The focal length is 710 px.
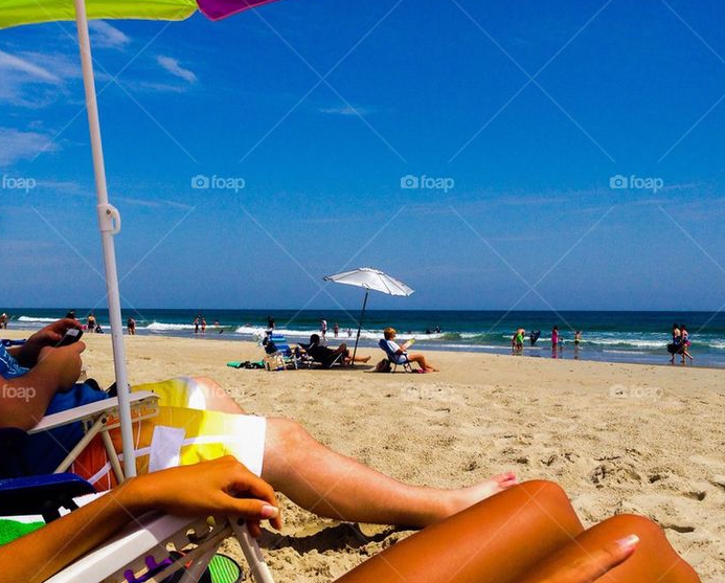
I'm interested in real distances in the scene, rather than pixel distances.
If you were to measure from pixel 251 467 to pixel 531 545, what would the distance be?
121 cm

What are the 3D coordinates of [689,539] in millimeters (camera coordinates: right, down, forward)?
(1363, 1032, 2910)

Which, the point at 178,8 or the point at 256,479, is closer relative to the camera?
the point at 256,479

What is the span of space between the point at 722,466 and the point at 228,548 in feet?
8.97

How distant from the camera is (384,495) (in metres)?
2.29

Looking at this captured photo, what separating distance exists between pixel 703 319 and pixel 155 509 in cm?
5601

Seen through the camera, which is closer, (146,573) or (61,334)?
(146,573)

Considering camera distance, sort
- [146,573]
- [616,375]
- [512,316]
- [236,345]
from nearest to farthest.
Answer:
1. [146,573]
2. [616,375]
3. [236,345]
4. [512,316]

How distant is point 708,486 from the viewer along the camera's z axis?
357 cm

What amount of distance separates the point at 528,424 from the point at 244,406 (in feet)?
8.96

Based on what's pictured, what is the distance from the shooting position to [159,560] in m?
1.46

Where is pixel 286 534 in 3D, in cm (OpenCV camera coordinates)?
(-33, 106, 318)

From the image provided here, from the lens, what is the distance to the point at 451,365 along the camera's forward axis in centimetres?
1589

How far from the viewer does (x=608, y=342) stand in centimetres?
2859

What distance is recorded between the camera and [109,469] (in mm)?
2614

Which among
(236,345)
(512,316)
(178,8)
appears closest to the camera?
(178,8)

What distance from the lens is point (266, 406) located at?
6557 mm

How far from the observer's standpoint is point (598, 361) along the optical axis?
17155 mm

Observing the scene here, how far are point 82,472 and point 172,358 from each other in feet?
53.1

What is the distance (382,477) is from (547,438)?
2643 mm

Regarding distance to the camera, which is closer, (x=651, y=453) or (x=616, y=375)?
(x=651, y=453)

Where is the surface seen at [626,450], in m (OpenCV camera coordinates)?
(1.61, 0.97, 4.27)

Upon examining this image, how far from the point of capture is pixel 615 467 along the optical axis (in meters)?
3.88
